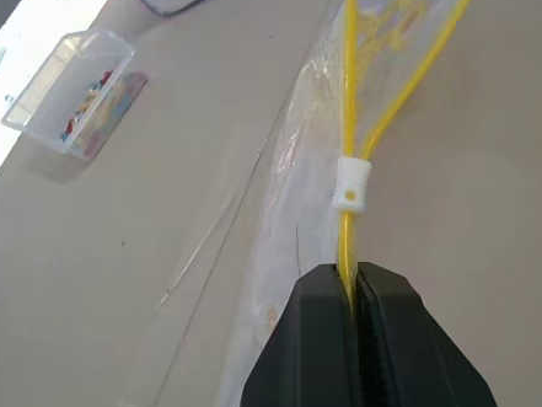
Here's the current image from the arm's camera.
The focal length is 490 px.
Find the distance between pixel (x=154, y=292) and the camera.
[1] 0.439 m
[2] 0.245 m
[2] 0.245 m
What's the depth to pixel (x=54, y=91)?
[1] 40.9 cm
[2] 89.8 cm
[1] 40.9 cm
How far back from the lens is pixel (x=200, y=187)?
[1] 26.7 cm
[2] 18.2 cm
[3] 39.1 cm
[1] 26.7 cm
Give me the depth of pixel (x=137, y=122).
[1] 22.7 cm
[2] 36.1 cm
[2] 36.1 cm
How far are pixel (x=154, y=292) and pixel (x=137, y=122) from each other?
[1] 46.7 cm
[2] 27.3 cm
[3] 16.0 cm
[3] 16.0 cm
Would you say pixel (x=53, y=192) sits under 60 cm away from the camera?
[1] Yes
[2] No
[1] Yes
